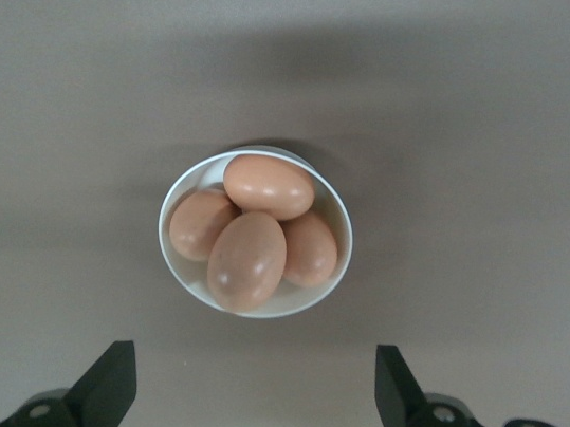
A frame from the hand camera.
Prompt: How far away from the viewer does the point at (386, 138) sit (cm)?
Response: Approximately 26.7cm.

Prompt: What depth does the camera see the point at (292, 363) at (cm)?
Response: 36.4cm, roughly.

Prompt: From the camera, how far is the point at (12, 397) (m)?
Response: Estimated at 0.405m.

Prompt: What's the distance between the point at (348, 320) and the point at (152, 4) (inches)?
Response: Just about 10.5in.

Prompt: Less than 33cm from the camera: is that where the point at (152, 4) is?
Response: Yes.

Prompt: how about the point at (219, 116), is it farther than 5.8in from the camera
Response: Yes.

